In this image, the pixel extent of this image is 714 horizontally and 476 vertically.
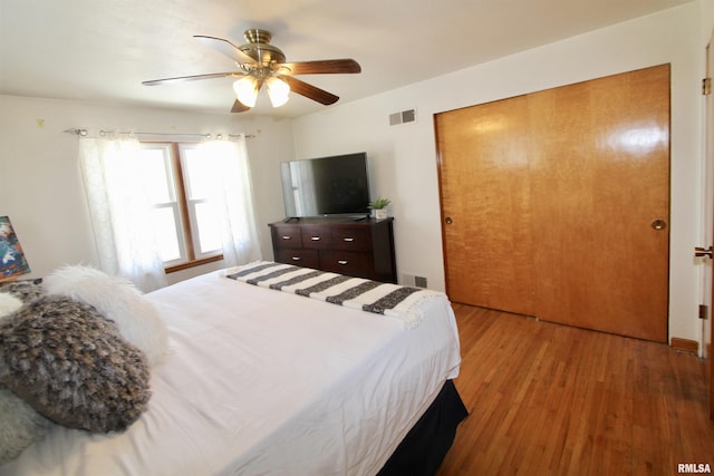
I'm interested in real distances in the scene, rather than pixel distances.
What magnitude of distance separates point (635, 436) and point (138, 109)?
4.39m

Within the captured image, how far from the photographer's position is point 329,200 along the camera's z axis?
12.6ft

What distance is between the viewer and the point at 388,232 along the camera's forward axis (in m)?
3.69

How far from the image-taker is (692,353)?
225 centimetres

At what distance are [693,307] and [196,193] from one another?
14.4 feet

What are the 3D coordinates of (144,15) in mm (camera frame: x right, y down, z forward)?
(-1070, -1123, 1692)

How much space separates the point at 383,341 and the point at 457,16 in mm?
1923

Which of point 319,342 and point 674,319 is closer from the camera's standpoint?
point 319,342

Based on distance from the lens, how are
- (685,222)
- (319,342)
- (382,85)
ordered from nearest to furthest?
(319,342), (685,222), (382,85)

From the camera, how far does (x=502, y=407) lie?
1.92m

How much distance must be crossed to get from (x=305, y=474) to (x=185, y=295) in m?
1.57

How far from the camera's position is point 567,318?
281 cm

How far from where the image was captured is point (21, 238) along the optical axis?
103 inches

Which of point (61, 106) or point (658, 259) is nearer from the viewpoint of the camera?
point (658, 259)

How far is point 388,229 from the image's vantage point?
3686 millimetres

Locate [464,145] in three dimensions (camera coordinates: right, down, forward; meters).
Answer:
(1.01, -0.87, 3.15)

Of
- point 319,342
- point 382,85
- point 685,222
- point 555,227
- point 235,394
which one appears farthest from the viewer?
point 382,85

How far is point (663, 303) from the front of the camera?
2383 mm

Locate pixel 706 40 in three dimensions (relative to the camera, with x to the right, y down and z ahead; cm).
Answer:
(201, -113, 193)

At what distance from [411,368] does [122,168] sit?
308 cm

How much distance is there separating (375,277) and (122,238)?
2375 mm

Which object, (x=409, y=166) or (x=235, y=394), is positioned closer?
(x=235, y=394)

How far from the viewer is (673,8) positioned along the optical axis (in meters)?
2.10
